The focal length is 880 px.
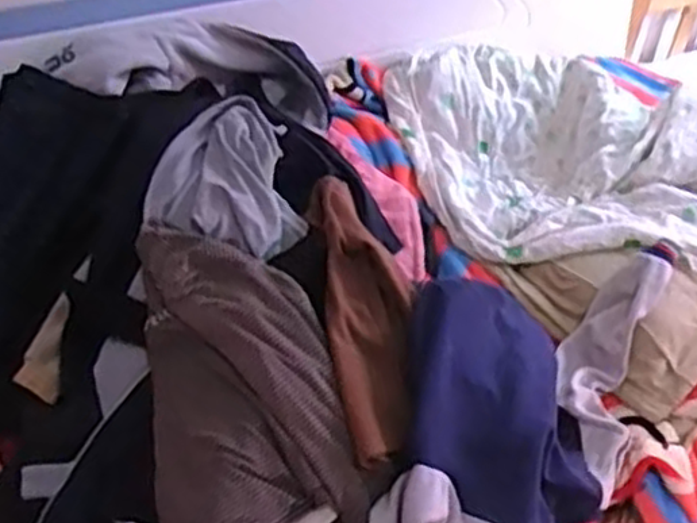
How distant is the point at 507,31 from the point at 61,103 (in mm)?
1074

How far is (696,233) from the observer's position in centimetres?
151.7

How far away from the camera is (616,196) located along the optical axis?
160.5 centimetres

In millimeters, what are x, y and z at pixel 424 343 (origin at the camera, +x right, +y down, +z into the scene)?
(103, 112, 1194)

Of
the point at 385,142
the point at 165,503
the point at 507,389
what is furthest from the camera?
the point at 385,142

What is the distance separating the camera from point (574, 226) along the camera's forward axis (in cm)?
154.9

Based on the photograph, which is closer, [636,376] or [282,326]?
[282,326]

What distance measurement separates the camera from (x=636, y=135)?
1.704 m

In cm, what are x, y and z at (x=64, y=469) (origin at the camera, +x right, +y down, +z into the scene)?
(-38.3, 28.0, 116.9)

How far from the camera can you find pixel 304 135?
141.5 cm

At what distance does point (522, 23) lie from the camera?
2047mm

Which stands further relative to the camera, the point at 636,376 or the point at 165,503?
the point at 636,376

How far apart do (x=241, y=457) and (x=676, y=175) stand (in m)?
0.994

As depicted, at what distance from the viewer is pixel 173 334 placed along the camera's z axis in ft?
3.826

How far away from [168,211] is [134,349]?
0.667 ft

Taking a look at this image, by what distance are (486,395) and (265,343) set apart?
1.002 feet

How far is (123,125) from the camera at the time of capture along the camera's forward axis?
1368mm

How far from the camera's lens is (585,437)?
1.247 m

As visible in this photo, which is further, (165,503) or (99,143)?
(99,143)

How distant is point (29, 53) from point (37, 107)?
0.763 ft

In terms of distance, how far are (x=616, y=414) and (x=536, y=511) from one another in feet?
0.977

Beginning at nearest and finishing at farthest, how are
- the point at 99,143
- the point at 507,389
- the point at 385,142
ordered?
the point at 507,389, the point at 99,143, the point at 385,142

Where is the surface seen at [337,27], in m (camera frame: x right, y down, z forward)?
(-0.023, -0.453, 1.741)
